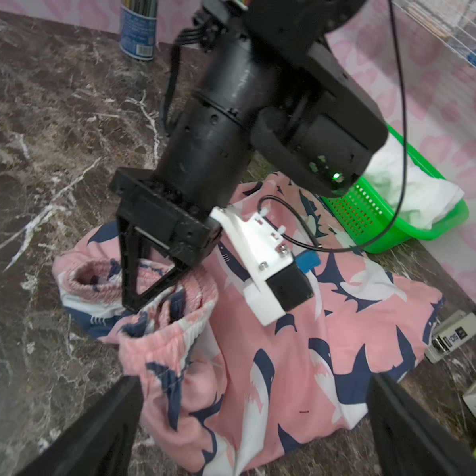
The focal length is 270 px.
how far do the fingers have to go forward to get to the basket at (364, 214)
No need to be exact.
33 cm.
Fingertips to the fabric at (250, 389), what's the distance? No need to be exact.
16 cm.
What is the lateral distance, with direction, from the gripper tips to the basket at (364, 214)? No need to be exact.
Right by 17 cm.
